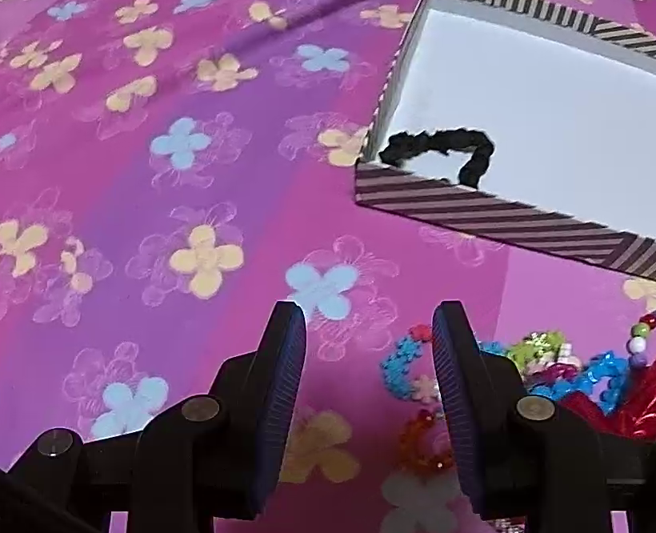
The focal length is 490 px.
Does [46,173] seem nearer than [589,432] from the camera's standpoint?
No

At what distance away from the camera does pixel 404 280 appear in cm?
25.3

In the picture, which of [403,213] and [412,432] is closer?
[412,432]

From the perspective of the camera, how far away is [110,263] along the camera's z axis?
0.839 feet

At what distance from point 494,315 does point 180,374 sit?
158 millimetres

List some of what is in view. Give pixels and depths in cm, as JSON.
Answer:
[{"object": "black scrunchie", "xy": [442, 144], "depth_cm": 28.8}, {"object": "striped shallow box", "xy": [571, 229], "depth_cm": 23.2}, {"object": "red bow", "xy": [651, 393], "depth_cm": 18.6}]

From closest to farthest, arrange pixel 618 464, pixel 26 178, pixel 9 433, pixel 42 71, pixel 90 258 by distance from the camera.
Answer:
1. pixel 618 464
2. pixel 9 433
3. pixel 90 258
4. pixel 26 178
5. pixel 42 71

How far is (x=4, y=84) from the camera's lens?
1.084 ft

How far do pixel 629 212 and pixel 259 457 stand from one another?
289 millimetres

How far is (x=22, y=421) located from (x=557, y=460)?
0.243 m

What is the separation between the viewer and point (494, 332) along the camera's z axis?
0.782 feet

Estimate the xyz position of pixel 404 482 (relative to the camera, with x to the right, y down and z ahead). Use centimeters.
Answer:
(3.2, 9.7, 20.3)

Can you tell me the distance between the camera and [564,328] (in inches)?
9.34

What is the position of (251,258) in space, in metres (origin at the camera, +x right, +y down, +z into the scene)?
(-0.040, -0.003, 0.259)

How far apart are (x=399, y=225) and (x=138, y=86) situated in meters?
0.205

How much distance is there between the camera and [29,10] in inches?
15.52

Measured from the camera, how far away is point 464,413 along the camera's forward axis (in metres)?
0.087

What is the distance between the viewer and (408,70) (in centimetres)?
33.4
